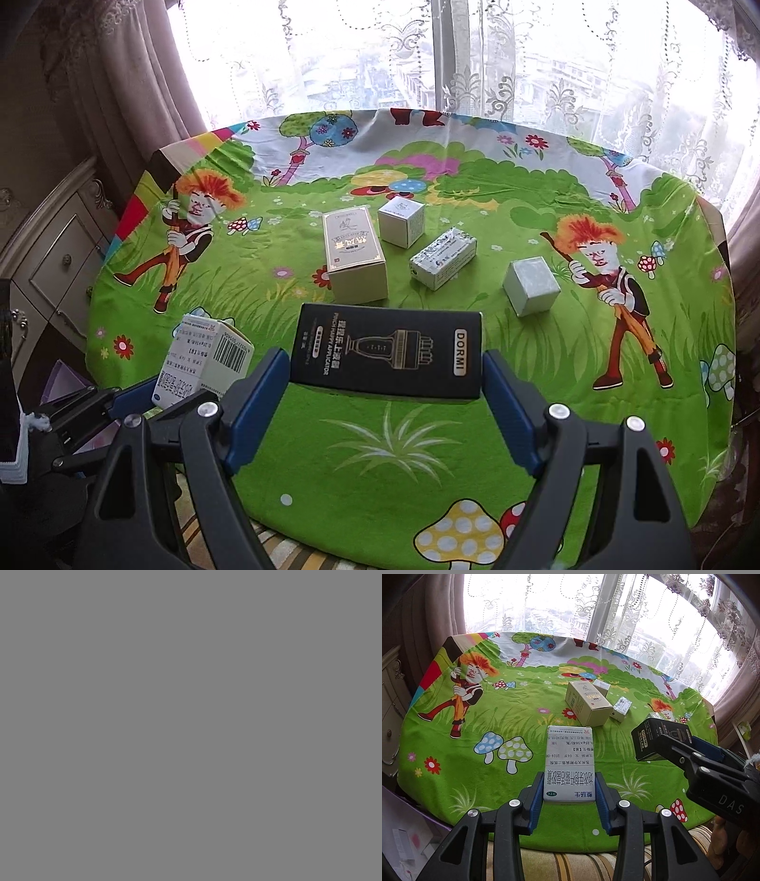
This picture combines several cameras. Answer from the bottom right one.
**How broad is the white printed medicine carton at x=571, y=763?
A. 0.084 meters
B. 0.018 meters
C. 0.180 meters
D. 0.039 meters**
D. 0.039 meters

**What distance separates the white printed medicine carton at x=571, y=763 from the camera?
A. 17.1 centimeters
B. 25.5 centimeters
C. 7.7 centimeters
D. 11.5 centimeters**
D. 11.5 centimeters

